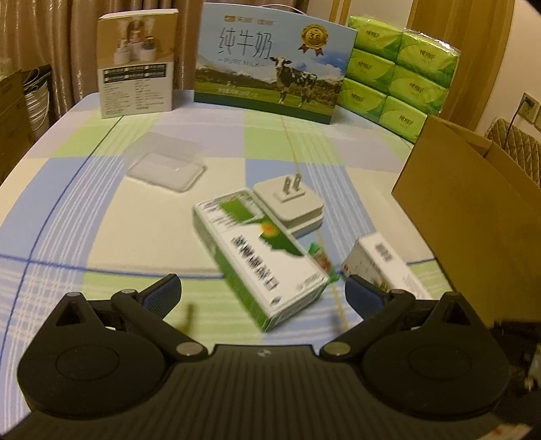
1. Do you think the milk carton case at (271,61) or the brown product box at (135,61) is closer to the camera?
The brown product box.
2. Do you think the white plug adapter at (291,203) or the spot at (196,358) is closer to the camera?
The spot at (196,358).
3. Do you think the spot at (188,40) or the open cardboard box at (473,203) is closer to the camera?
The open cardboard box at (473,203).
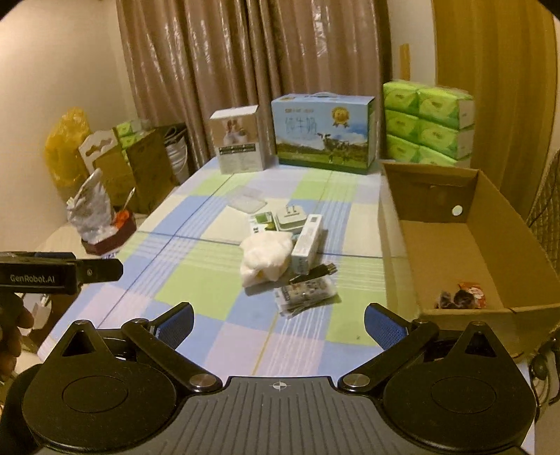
4. Do you think the cardboard box at (455,245) or the spot at (321,81) is closer to the camera?
The cardboard box at (455,245).
5. Do you think the spot at (250,253) or the spot at (340,202) is closer to the camera?
The spot at (250,253).
6. Do you think the spot at (145,449) or the spot at (150,95) is closer to the camera?
The spot at (145,449).
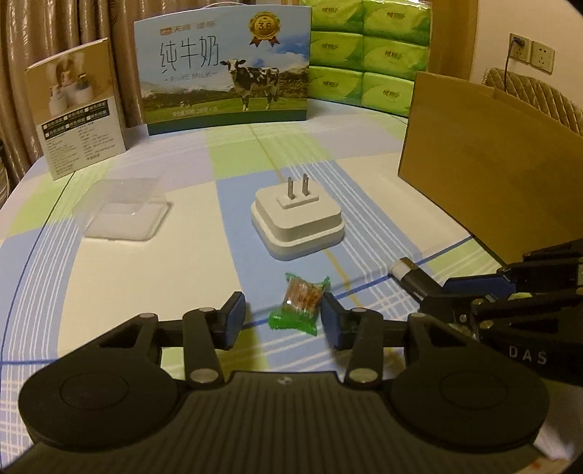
7. Do you think the milk carton box at (224,69) or the green-wrapped candy at (300,304) is closer to the camera?
The green-wrapped candy.
8. Do you think the small product box at (78,113) or the white plug adapter at (297,218) is closer to the camera?
The white plug adapter.
9. Do you think the spot at (377,14) or the spot at (160,309) is closer to the camera?
The spot at (160,309).
